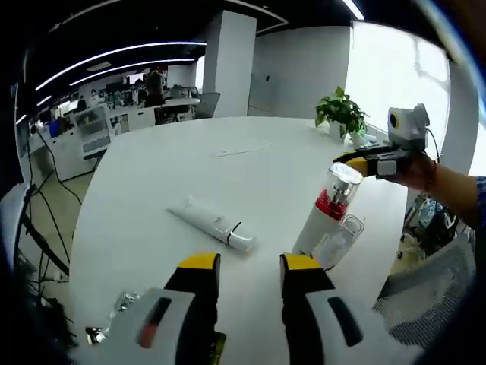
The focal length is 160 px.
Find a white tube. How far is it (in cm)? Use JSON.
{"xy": [223, 228], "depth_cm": 24.7}
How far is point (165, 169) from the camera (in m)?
0.429
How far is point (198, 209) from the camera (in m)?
0.294
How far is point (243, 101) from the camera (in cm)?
288.9
